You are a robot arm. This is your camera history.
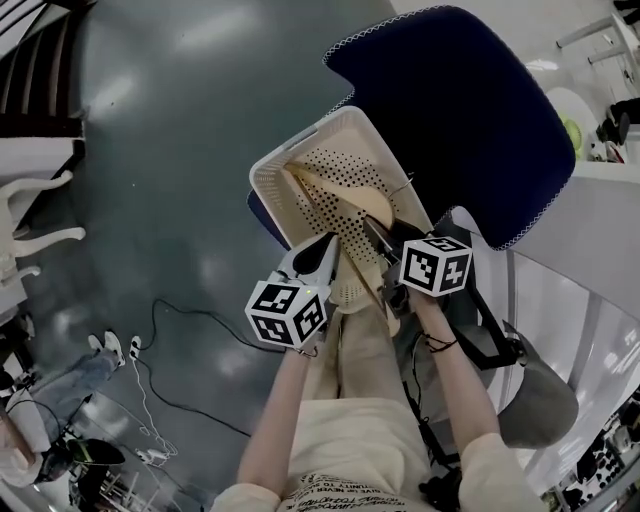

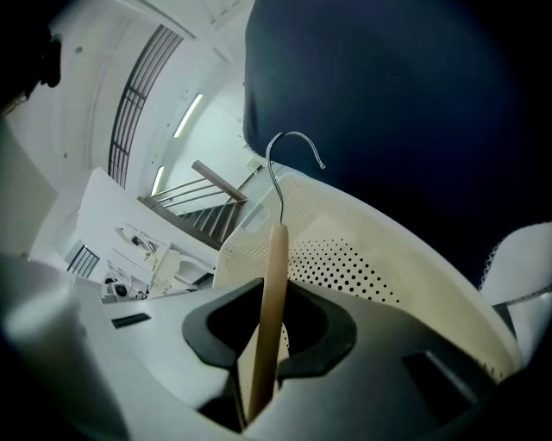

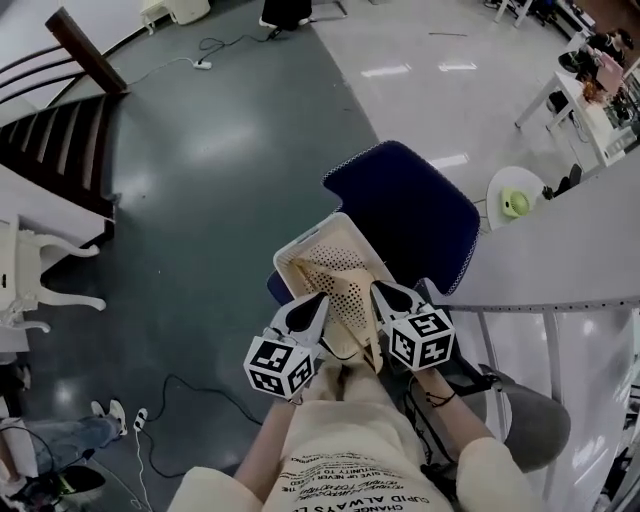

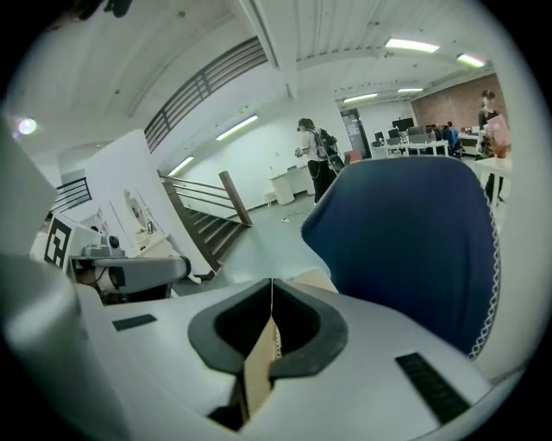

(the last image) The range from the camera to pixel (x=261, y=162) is 3.49 metres.
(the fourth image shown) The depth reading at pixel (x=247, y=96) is 1.98 metres.
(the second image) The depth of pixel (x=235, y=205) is 2.65 metres.
